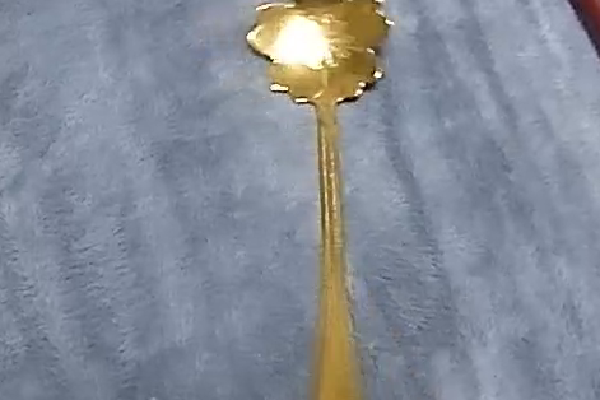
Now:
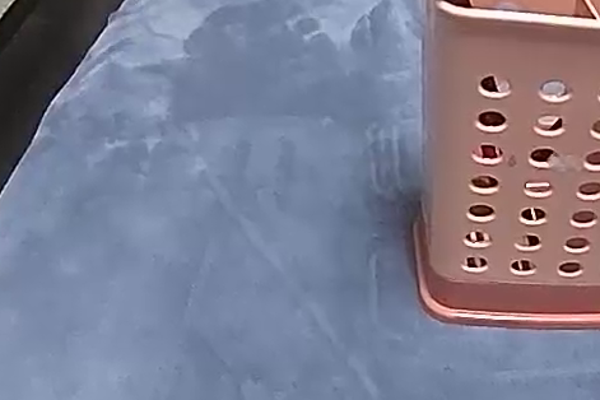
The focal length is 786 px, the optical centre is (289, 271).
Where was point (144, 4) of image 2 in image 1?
out of view
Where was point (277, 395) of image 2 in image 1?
out of view
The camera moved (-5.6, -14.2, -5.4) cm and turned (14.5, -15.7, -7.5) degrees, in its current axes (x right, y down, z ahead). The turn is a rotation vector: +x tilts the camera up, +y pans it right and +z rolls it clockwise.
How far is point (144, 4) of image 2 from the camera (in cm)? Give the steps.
Match in image 1: out of view, so can't triangulate
Depth ≈ 51.4 cm
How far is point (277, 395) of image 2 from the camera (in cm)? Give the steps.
Match in image 1: out of view, so can't triangulate
Depth ≈ 30.8 cm
